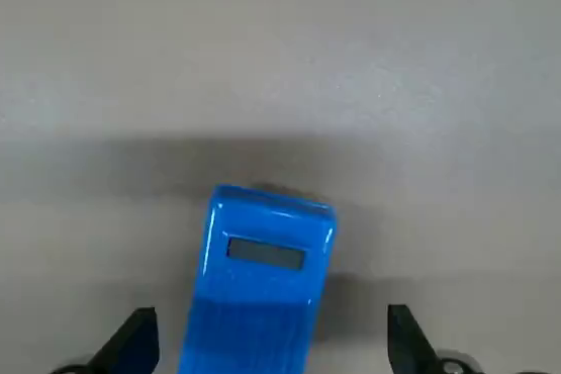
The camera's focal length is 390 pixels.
what's the in-plane offset to the eraser at pixel (x=258, y=296) from the tool tip's line
Left by 0.7 centimeters, up by 0.5 centimeters
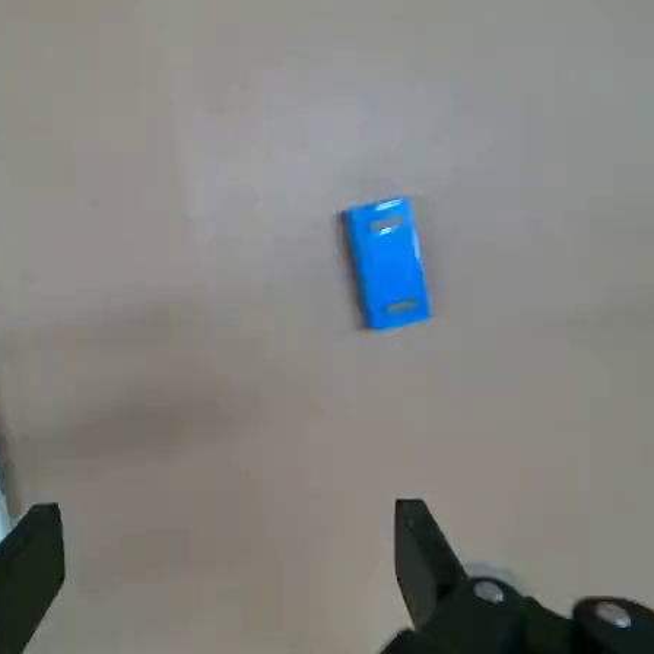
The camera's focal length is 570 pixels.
what's the in-plane offset to the eraser at pixel (x=386, y=263) from the tool tip's line
Right by 11.1 centimeters, up by 5.3 centimeters
